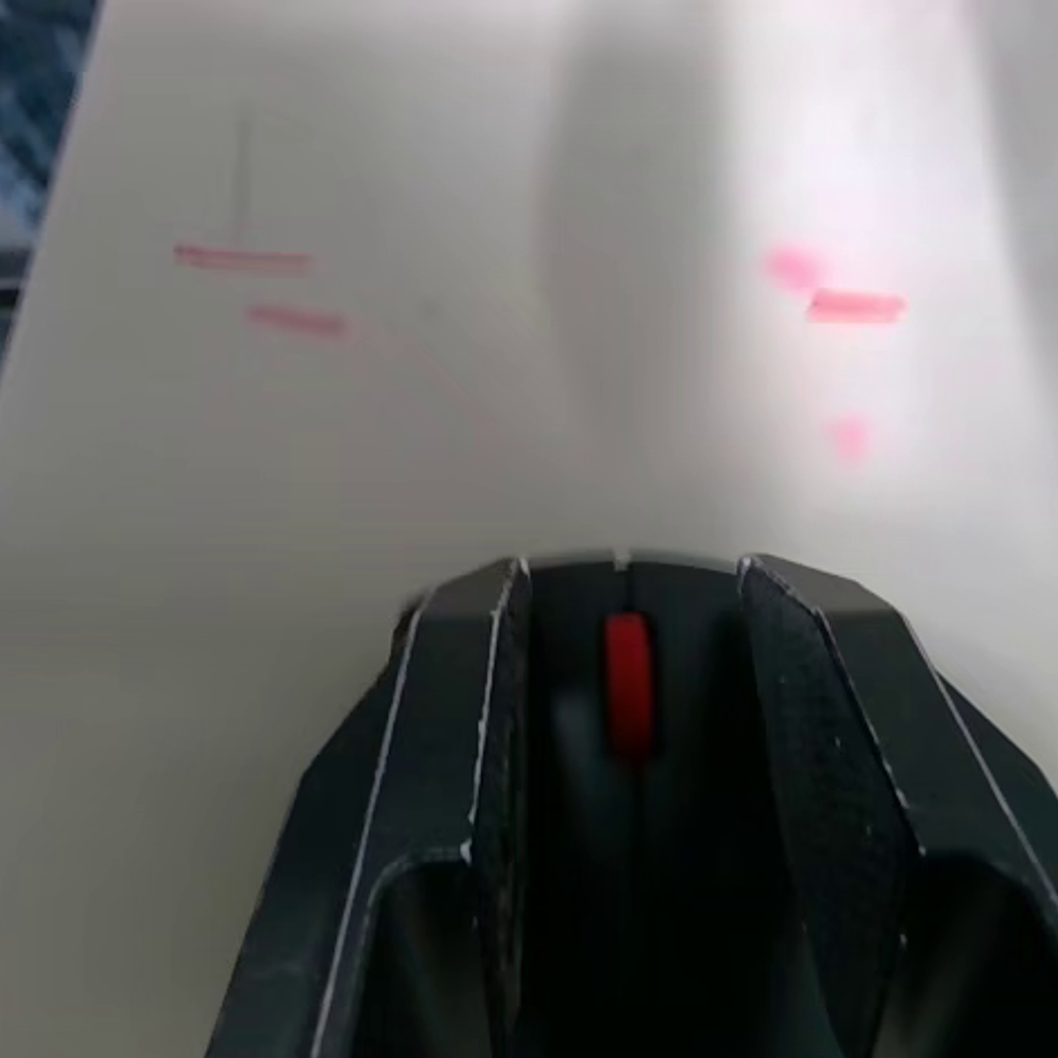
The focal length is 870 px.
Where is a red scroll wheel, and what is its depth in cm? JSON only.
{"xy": [623, 672], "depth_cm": 9.4}
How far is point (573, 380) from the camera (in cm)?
13.2
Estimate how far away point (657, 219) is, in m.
0.140
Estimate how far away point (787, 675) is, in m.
0.083
